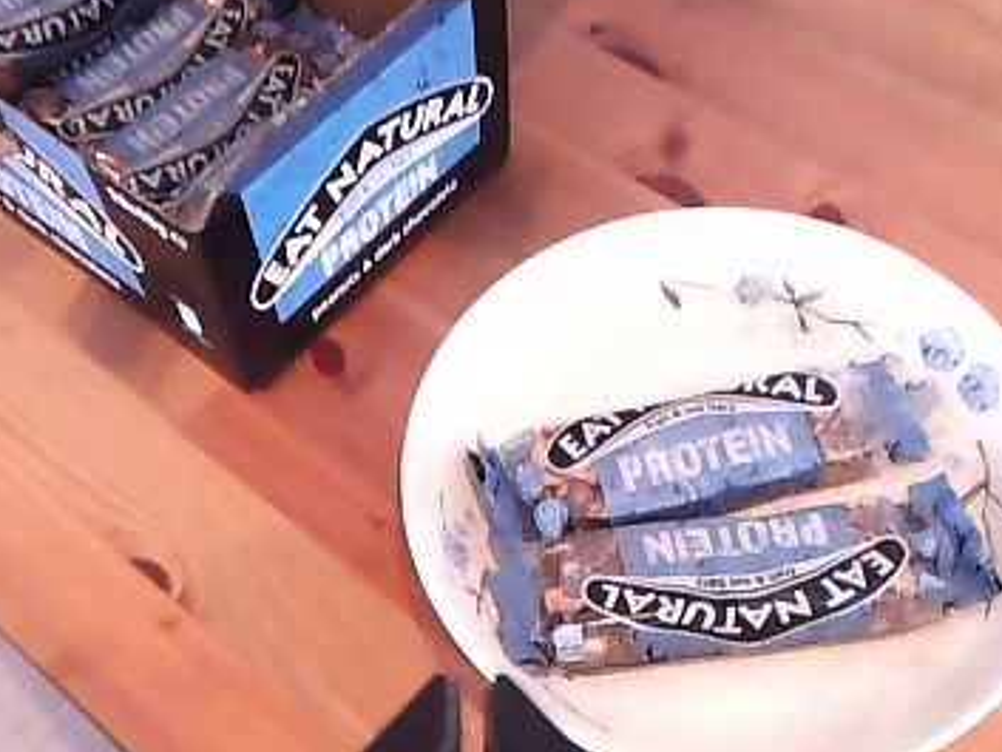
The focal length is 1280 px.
Side to side, the width of the snackbar near (875, 566) is about 0.041 metres.
The overall length of the snackbar near (875, 566) works out to 0.139 metres.
The distance from the snackbar near (875, 566) to the plate near (662, 305) is 0.119 metres.
Weighing the plate near (662, 305) against the snackbar near (875, 566) for camera distance, the nearer is the snackbar.
